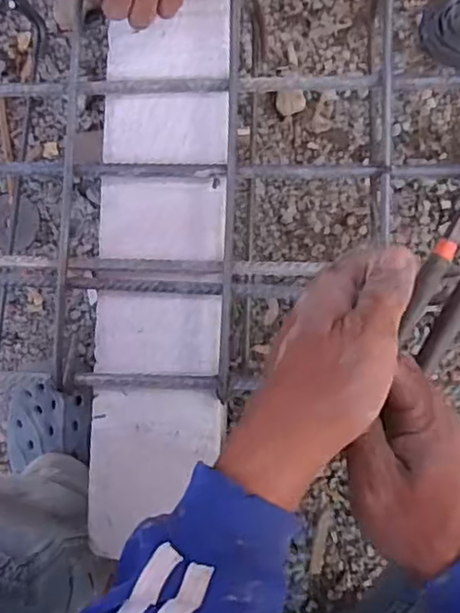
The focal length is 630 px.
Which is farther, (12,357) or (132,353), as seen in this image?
(12,357)

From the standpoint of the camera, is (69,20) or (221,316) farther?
(69,20)

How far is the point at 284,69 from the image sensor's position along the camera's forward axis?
69.0cm

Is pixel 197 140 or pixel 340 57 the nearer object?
pixel 197 140

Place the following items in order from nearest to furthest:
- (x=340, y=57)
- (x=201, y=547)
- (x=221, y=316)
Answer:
(x=201, y=547)
(x=221, y=316)
(x=340, y=57)

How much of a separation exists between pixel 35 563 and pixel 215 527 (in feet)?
0.60

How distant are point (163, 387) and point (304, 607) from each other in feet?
1.13

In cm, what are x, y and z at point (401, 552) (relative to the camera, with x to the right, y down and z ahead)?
(8.2, 11.9, 32.8)

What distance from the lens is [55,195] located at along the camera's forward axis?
27.63 inches

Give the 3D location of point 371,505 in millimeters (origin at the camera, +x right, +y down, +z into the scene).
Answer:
(69, 97, 328)

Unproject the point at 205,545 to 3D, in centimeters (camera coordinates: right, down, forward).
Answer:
(-1.1, 10.1, 27.8)

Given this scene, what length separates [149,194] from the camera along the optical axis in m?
0.49

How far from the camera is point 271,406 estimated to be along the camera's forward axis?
30.2cm

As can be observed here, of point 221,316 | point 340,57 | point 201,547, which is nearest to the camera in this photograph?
point 201,547

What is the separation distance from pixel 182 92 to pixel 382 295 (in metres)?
0.26

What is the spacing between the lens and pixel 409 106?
0.69 meters

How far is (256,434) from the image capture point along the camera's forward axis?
0.30 meters

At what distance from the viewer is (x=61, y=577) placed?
0.47 metres

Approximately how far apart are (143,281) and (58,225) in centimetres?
26.7

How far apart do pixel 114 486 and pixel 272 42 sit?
1.611 ft

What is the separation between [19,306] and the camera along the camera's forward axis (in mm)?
703

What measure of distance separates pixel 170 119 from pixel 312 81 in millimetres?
113

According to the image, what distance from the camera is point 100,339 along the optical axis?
49.9cm
